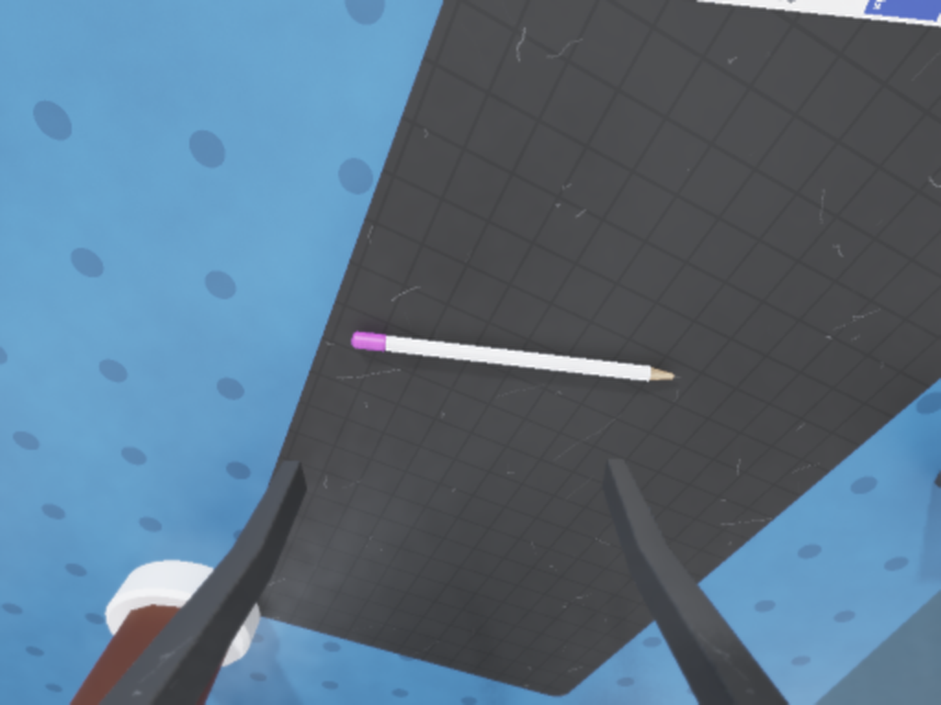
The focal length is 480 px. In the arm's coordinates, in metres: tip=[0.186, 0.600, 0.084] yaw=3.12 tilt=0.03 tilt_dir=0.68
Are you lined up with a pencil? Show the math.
Pencil: pixel (506, 357)
Spot straight below the gripper: (466, 310)
Offset right in the picture ≈ 0.018 m
Offset up in the picture ≈ -0.020 m
Picture right, in the arm's axes = (cos(yaw), sin(yaw)) = (cos(3.12), sin(3.12)) = (-1.000, 0.022)
Picture up, in the arm's axes = (-sin(yaw), cos(yaw)) = (-0.022, -1.000)
Move = offset right × picture right + offset up × picture up = 0.018 × (-1.000, 0.022) + (-0.020) × (-0.022, -1.000) = (-0.018, 0.020) m
Goal = tip + move = (0.186, 0.600) + (-0.018, 0.020) = (0.168, 0.620) m
Distance to move = √((-0.018)² + 0.020²) = 0.027 m
Lined up (within 0.02 m)? 0.027 ≥ 0.02, so no
